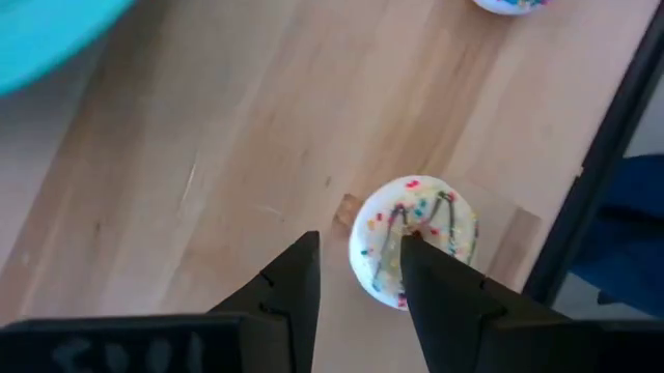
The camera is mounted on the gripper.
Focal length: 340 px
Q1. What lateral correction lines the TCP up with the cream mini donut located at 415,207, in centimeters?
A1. Estimate: 1.5 cm to the right.

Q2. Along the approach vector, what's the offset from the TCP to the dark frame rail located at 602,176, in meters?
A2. Roughly 0.044 m.

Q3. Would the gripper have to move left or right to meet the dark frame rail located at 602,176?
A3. Right, as far as I can tell.

